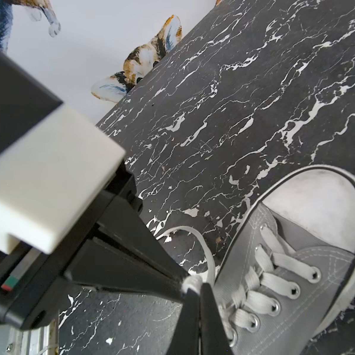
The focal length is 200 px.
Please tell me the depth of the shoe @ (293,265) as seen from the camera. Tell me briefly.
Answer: Measured from the camera, the shoe @ (293,265) is 0.122 meters away.
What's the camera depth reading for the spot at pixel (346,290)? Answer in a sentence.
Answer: Seen from the camera, the spot at pixel (346,290) lies at a depth of 0.116 meters.
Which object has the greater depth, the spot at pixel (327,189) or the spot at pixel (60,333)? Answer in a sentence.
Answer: Depth comparison of the spot at pixel (327,189) and the spot at pixel (60,333): the farther is the spot at pixel (60,333).
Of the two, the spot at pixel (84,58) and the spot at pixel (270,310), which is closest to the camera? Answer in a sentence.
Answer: From the camera's viewpoint, the closer of the spot at pixel (84,58) and the spot at pixel (270,310) is the spot at pixel (270,310).
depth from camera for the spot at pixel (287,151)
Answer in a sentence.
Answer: In camera coordinates, the spot at pixel (287,151) has a depth of 0.209 meters.
